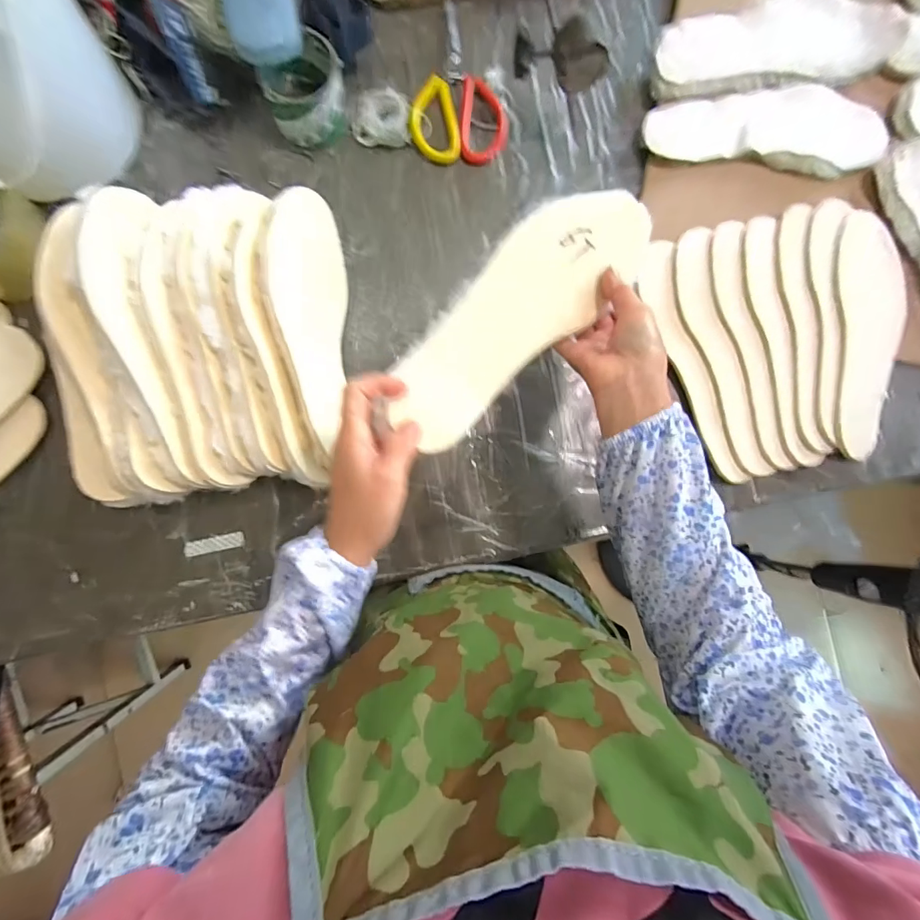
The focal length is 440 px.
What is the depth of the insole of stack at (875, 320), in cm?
50.5
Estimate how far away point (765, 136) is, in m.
0.496
